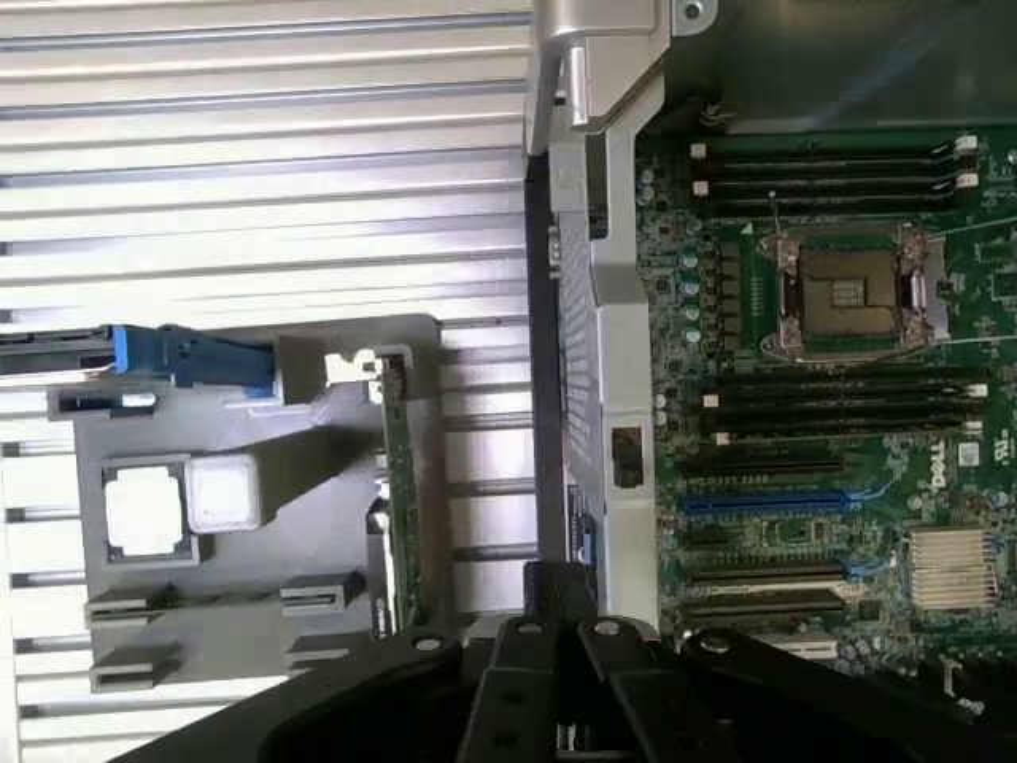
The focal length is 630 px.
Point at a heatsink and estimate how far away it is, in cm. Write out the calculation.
Position in the image: (951, 557)
Edges: (911, 569), (992, 569)
Span in pixels = 992 - 911 = 81 px
Real span ~ 4.7 cm
Depth = focal length * real span / span in pixels = 630 * 4.7 / 81 = 36.6 cm
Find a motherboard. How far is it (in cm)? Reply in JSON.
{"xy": [828, 274], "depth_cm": 34.8}
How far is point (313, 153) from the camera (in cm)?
37.2
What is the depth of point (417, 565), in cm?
33.4
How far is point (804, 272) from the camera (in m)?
0.348
